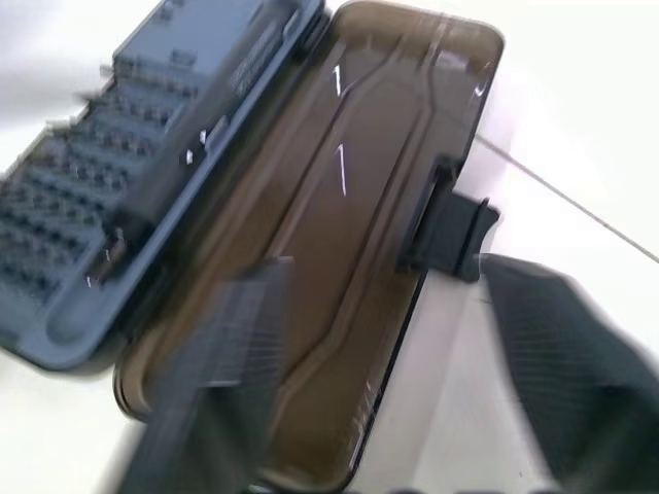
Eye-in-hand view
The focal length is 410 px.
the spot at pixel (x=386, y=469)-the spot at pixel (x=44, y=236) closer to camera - the spot at pixel (x=386, y=469)
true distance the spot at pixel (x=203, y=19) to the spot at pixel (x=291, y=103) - 2.5 inches
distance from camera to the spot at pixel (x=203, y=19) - 7.4 inches
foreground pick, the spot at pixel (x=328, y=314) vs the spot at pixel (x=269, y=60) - the spot at pixel (x=328, y=314)
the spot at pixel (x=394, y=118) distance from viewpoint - 6.8 inches
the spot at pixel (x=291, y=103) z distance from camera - 6.9 inches
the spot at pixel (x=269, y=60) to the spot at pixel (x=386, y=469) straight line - 6.5 inches
